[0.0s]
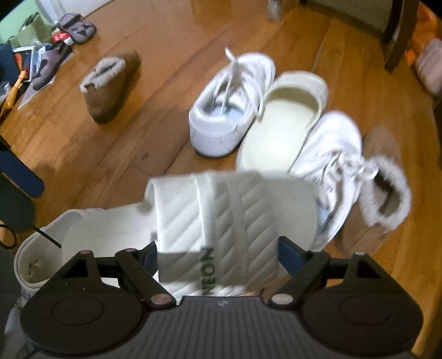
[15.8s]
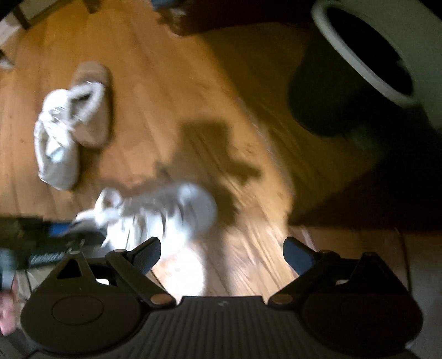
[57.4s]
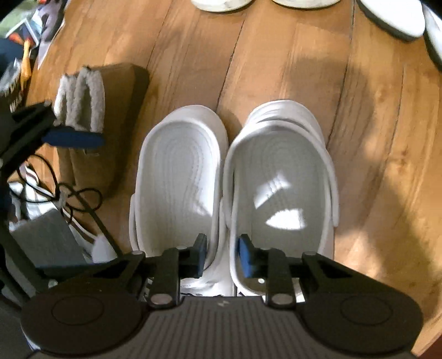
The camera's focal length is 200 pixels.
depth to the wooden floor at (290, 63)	21.2cm.
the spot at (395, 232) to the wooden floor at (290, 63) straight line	25.4cm.
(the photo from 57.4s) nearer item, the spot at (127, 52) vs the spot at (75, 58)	The spot at (127, 52).
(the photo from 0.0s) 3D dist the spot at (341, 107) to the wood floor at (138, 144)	39.0cm.
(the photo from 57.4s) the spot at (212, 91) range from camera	25.2cm.
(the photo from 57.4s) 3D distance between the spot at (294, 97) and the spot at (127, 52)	30.4cm.
